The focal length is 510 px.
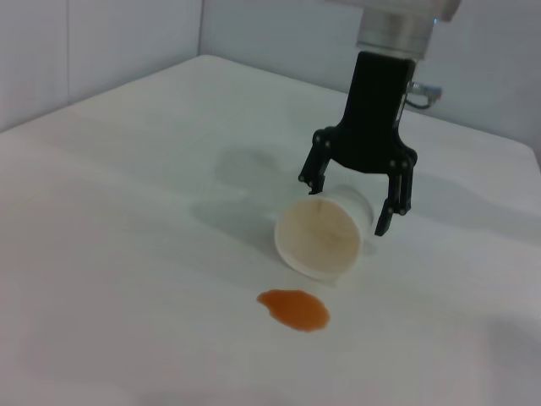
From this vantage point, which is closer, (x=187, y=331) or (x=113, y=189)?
(x=187, y=331)

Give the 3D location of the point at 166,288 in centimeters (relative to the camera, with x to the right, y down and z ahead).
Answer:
(-7.1, 6.0, 37.6)

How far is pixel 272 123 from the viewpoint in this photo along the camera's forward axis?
71.0 centimetres

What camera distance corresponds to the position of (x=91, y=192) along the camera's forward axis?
1.534ft

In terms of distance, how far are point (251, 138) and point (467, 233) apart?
0.907 feet

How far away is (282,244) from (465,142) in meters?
0.475

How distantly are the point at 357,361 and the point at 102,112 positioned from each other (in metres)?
0.438

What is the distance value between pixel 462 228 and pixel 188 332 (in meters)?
0.336

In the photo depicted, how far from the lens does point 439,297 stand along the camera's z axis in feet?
1.420

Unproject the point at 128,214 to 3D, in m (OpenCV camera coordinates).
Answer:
(-0.118, 0.008, 0.448)

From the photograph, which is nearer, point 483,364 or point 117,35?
point 483,364

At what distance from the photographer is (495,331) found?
0.408 meters

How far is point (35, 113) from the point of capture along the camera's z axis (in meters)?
0.580

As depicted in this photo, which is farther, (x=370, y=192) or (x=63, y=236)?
(x=370, y=192)

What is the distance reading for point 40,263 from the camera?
1.221 ft

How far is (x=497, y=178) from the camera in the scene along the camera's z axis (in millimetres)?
694

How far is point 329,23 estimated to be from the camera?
0.860 m

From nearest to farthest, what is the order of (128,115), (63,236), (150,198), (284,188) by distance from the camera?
(63,236) → (150,198) → (284,188) → (128,115)

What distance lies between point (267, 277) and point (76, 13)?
1.297 feet

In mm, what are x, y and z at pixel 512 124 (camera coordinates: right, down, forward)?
(402, -131, 845)

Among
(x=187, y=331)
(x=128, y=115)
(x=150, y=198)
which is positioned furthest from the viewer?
(x=128, y=115)

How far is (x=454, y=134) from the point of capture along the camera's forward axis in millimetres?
823

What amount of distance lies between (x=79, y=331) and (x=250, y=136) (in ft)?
1.248
